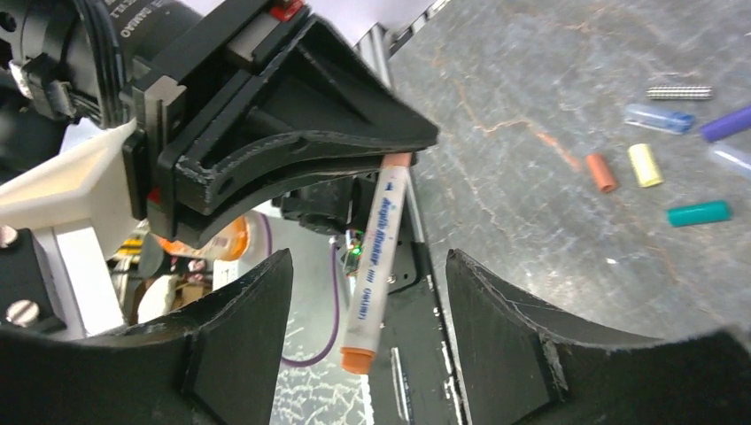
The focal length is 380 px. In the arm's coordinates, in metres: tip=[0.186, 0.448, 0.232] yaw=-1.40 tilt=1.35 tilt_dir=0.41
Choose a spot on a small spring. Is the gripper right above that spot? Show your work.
Small spring: pixel (661, 92)
Where the gripper would land: (370, 257)
Offset right in the picture: about 0.088 m
Offset up in the picture: about 0.144 m
Picture right, in the arm's axes = (cos(yaw), sin(yaw)) = (cos(-1.40), sin(-1.40)) = (0.170, -0.985)
Picture up, in the arm's axes = (-sin(yaw), cos(yaw)) = (0.985, 0.170)
Move = offset right * picture right + offset up * picture up = 0.088 * (0.170, -0.985) + 0.144 * (0.985, 0.170) = (0.157, -0.062) m
Goal = tip + move = (0.186, 0.448) + (0.157, -0.062) = (0.343, 0.386) m
Length of the move = sqrt(0.157^2 + (-0.062)^2) = 0.169 m
Lined up (within 0.02 m)? 0.169 >= 0.02, so no
